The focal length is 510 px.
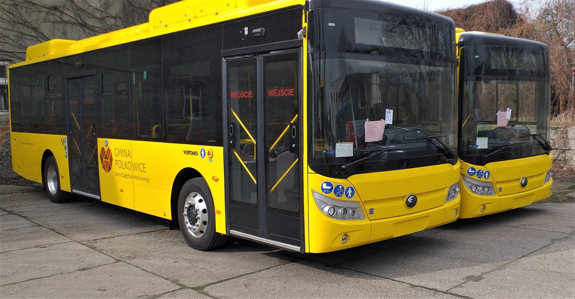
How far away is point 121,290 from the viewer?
203 inches

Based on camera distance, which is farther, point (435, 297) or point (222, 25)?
point (222, 25)

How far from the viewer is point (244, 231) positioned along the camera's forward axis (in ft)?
19.7

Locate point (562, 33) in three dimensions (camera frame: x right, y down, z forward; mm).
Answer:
(8669, -3651, 16172)

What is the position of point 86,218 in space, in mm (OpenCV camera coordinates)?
(-3547, 1214, 9062)

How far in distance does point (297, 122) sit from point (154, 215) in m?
3.46

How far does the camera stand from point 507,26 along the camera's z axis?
20.1 metres

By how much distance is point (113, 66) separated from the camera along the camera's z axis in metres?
8.39

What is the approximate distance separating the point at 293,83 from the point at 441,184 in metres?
2.16

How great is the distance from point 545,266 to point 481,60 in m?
3.25

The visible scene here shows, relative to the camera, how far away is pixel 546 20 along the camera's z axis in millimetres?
16609

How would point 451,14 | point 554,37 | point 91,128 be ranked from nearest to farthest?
point 91,128
point 554,37
point 451,14

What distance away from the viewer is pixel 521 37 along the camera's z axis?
17.0 m

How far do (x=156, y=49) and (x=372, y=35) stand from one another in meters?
3.42

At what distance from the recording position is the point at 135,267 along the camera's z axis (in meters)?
5.96

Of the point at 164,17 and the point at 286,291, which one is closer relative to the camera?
the point at 286,291

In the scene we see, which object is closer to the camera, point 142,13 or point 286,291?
point 286,291

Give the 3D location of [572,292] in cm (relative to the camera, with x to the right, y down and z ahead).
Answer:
(270, 135, 486)

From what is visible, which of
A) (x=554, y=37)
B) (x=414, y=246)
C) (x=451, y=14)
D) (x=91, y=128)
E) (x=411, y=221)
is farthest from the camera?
(x=451, y=14)

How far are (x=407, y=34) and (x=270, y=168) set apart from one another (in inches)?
83.7

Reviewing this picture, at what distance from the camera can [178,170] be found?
6949 millimetres

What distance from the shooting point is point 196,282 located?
212 inches

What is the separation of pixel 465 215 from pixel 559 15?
11.9 m
